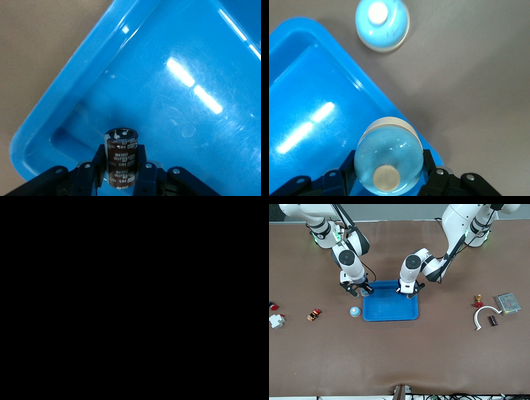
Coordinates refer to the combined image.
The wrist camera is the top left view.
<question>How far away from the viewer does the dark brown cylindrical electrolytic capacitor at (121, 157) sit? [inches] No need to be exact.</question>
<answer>5 inches</answer>
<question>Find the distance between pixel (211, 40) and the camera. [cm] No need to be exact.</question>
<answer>15 centimeters</answer>
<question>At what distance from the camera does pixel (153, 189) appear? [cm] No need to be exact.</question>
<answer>9 centimeters</answer>
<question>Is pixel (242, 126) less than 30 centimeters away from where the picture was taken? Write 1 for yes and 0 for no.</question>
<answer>1</answer>
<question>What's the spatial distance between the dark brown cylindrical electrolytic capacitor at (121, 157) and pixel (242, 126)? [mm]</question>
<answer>142 millimeters</answer>
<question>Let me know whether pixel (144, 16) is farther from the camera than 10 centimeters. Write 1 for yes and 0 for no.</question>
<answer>1</answer>
